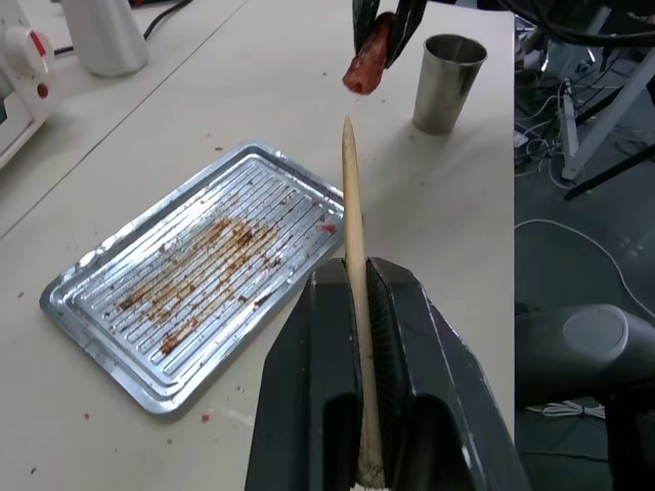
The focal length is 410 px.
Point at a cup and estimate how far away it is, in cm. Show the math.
Pixel: (453, 56)
Opposite edges: (418, 128), (461, 37)
Size in pixels = sqrt((461 - 418)^2 + (128 - 37)^2) = 101 px
Actual size: about 9.4 cm
Distance from the camera = focal length * actual size / size in pixels = 410 * 9.4 / 101 = 38.2 cm
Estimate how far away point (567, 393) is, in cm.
43.8
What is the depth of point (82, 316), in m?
0.276
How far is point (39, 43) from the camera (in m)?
0.336
